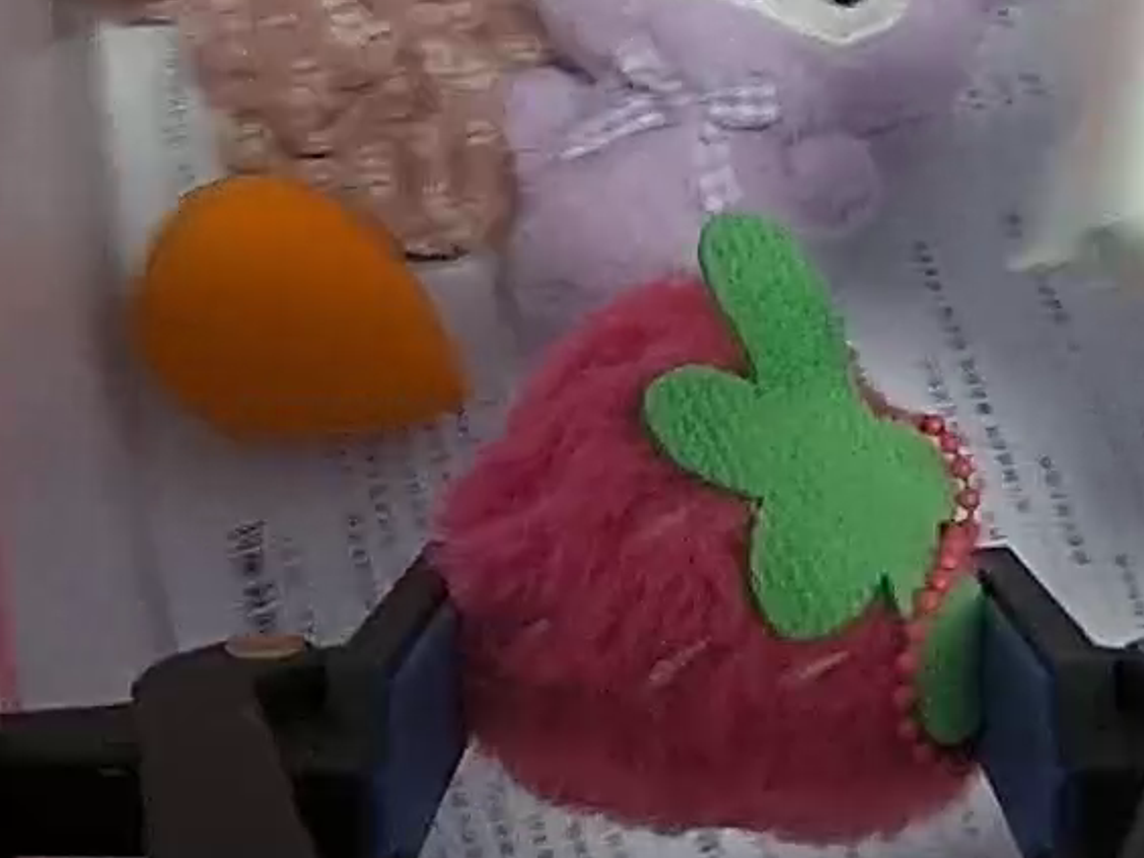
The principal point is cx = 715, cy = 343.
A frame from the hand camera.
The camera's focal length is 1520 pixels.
Prompt: In millimetres, what is the displacement from the camera's optical center to the orange sponge? Use the axes x right, y down, z forward.
Response: (-62, 12, 221)

